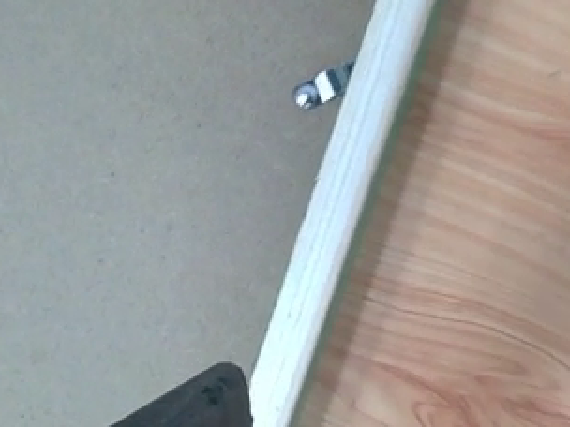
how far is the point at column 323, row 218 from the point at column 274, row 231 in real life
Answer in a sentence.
The distance from the point at column 274, row 231 to the point at column 323, row 218 is 16 millimetres.
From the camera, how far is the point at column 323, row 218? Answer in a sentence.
The depth of the point at column 323, row 218 is 244 millimetres.
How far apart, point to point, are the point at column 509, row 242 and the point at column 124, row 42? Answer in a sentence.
The 3D distance between the point at column 509, row 242 and the point at column 124, row 42 comes to 130 millimetres.
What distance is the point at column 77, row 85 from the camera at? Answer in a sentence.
The point at column 77, row 85 lies at roughly 263 millimetres from the camera.
